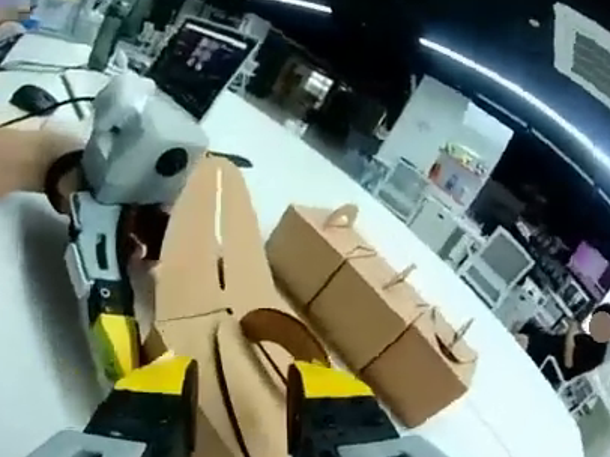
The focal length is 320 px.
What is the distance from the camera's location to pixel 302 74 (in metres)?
4.90

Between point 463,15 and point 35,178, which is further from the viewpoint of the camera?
point 463,15

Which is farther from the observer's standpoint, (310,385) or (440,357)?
(440,357)

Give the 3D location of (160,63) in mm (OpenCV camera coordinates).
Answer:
(-374, -449, 708)

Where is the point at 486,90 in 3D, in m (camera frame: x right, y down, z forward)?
(2.913, -2.010, 4.004)

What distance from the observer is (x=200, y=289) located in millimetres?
160

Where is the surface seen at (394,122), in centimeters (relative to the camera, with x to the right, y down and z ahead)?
(146.1, -162.4, 468.8)

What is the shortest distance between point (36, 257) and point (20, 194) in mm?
94

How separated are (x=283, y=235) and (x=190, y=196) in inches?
8.34

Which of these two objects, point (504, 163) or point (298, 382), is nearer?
point (298, 382)

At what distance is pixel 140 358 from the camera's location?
0.14 metres

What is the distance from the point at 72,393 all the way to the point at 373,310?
0.893ft

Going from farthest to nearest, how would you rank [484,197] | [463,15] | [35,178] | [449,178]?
[484,197] → [449,178] → [463,15] → [35,178]

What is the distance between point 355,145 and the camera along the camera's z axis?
495.4cm

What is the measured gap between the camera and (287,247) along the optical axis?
37.4cm

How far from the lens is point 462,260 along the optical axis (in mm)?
2460

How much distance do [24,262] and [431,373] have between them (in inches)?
15.05

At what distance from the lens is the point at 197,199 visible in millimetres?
173

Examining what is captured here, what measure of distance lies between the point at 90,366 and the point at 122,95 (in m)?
0.18

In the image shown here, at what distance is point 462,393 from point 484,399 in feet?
0.87

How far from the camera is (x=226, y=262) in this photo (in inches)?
6.93

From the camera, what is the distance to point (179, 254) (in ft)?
0.52

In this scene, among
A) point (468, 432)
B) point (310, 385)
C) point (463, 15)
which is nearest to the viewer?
point (310, 385)
